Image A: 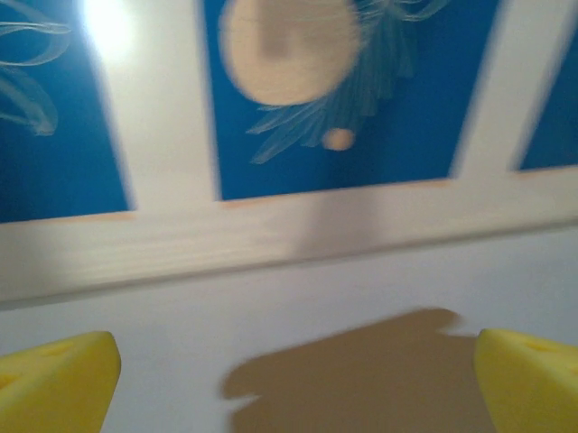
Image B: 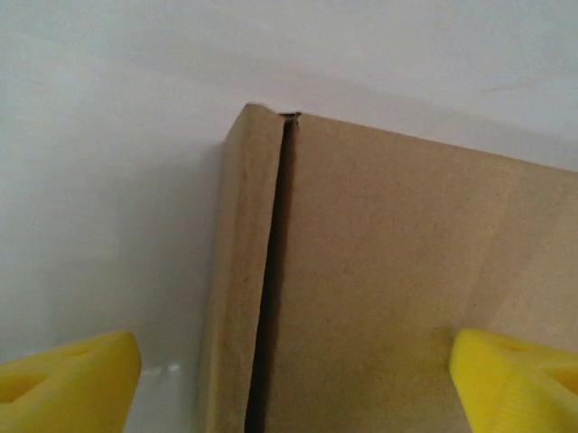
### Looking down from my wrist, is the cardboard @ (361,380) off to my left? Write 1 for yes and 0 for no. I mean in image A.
0

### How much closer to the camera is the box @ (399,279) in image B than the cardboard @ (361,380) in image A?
13.7 inches

